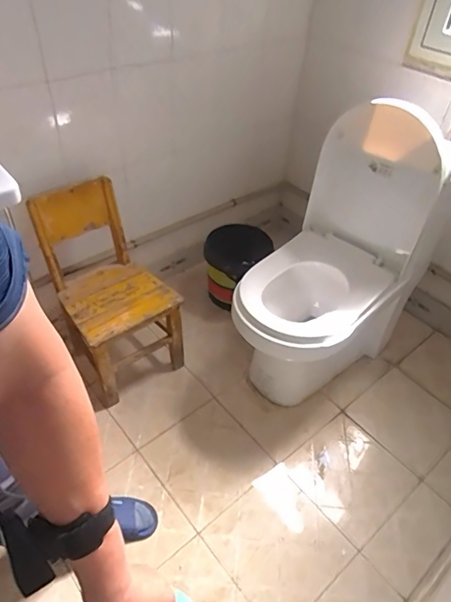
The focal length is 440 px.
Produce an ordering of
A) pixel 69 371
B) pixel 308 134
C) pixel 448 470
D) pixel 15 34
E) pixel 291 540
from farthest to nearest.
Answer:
1. pixel 308 134
2. pixel 448 470
3. pixel 291 540
4. pixel 15 34
5. pixel 69 371

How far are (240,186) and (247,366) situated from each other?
2.555 feet

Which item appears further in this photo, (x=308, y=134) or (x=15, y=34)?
(x=308, y=134)

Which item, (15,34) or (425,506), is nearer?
(15,34)

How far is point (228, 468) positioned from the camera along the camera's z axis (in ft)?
4.231

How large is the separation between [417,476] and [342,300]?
0.556 m

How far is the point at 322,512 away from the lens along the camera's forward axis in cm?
122.2

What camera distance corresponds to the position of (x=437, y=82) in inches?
51.52

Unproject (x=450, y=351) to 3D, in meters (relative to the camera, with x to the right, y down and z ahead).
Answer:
(0.806, 0.180, 1.590)

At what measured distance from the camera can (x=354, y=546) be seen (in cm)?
115.4

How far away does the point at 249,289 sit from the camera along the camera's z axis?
1219 mm

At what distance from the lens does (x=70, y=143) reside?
1.275 m

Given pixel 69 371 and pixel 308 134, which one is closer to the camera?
pixel 69 371

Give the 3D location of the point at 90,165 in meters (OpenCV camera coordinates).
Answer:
(-0.409, -0.410, 1.330)

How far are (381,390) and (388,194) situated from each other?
666mm

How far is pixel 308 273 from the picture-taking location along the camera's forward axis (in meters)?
1.491

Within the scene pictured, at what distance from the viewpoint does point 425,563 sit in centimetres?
110.8

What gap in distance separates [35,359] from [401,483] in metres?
1.227

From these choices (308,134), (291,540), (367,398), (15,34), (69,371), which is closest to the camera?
(69,371)

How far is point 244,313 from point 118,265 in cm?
50.3

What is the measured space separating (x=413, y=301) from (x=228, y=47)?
116.2 cm

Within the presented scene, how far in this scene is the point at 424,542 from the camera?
114.6 cm

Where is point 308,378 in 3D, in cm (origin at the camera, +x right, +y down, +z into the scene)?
(27.0, 25.1, 143.8)
